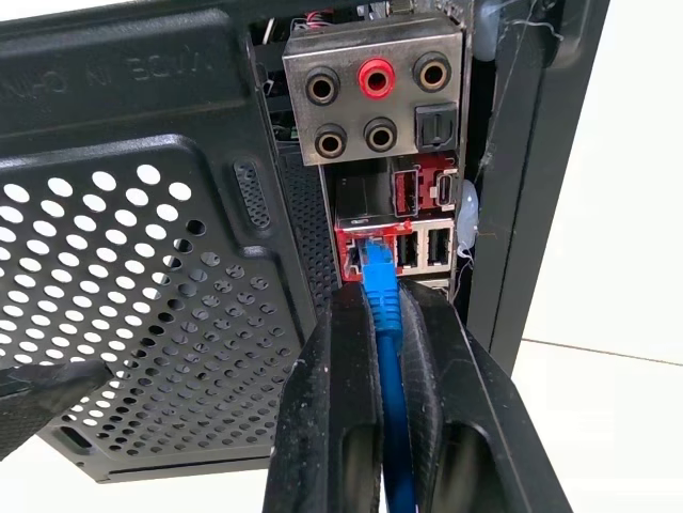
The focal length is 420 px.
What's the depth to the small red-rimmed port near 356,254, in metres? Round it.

0.12

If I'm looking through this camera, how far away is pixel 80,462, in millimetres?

184

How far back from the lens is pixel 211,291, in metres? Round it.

0.12

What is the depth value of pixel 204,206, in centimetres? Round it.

10

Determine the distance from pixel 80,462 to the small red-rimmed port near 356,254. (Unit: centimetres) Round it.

16

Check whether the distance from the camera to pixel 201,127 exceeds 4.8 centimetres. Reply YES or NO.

YES

